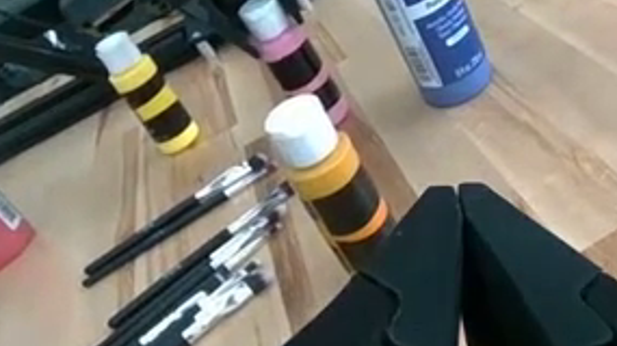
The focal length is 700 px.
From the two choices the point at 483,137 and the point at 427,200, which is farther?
the point at 483,137

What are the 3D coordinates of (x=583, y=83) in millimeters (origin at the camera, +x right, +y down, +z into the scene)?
(162, -52, 394)

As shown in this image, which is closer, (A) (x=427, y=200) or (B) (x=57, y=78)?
(A) (x=427, y=200)

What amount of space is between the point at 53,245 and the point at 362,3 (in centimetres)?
32.5

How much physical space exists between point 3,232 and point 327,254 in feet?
0.931

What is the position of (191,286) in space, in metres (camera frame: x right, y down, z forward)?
(-0.064, 0.063, 0.421)

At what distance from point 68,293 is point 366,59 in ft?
0.872

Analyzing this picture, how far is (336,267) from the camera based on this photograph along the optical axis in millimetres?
379

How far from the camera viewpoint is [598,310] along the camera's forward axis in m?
0.064

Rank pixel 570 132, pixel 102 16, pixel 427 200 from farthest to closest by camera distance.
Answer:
pixel 102 16
pixel 570 132
pixel 427 200

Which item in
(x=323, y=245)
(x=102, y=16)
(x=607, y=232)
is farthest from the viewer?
(x=102, y=16)

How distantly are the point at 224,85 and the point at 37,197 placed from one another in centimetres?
18.2

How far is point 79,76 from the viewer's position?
2.378 feet

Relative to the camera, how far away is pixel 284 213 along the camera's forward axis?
1.441 ft

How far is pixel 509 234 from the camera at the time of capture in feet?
0.273

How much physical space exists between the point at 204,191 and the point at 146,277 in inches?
2.72

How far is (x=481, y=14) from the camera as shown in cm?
51.5

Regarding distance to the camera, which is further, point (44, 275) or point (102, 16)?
point (44, 275)

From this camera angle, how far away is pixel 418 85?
0.445 m

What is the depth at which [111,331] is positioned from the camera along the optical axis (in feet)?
1.421

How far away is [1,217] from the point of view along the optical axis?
1.815ft

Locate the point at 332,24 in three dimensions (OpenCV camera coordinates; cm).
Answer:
(2.2, -13.4, 62.7)

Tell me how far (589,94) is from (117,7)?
28.7cm
